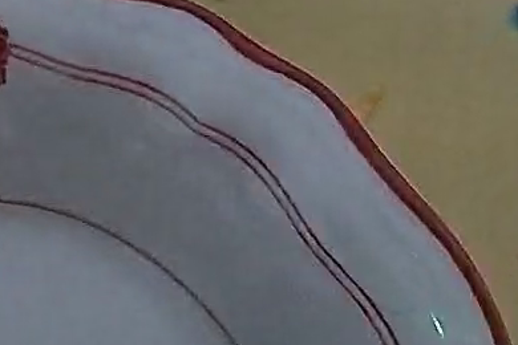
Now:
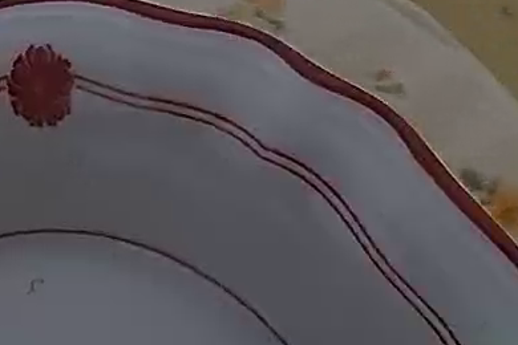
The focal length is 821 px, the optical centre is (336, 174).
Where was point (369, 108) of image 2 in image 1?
moved
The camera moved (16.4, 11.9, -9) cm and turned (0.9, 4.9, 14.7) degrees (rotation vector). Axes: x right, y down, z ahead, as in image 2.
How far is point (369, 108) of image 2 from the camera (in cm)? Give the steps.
Match in image 1: it moved, so can't triangulate
Depth by eye ~ 11.2 cm
